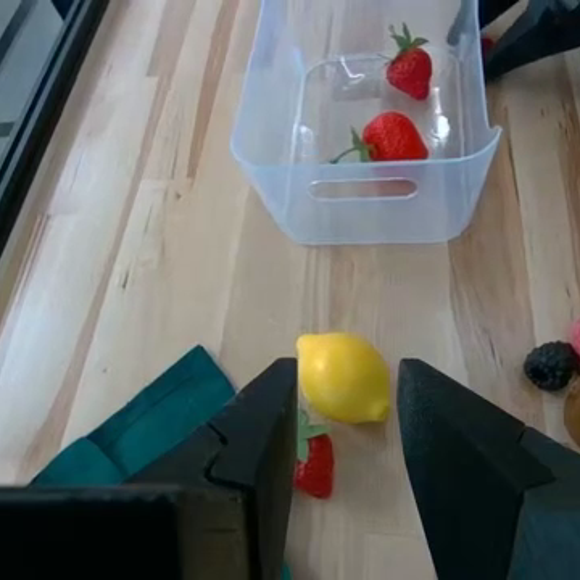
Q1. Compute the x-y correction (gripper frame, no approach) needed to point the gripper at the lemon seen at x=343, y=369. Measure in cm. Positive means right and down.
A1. (0.6, 6.9)

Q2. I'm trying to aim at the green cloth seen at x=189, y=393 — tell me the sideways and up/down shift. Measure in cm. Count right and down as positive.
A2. (-8.1, 10.2)

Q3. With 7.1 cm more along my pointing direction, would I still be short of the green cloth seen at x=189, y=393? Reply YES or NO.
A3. YES

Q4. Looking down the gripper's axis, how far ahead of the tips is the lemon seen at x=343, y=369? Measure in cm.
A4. 13.6

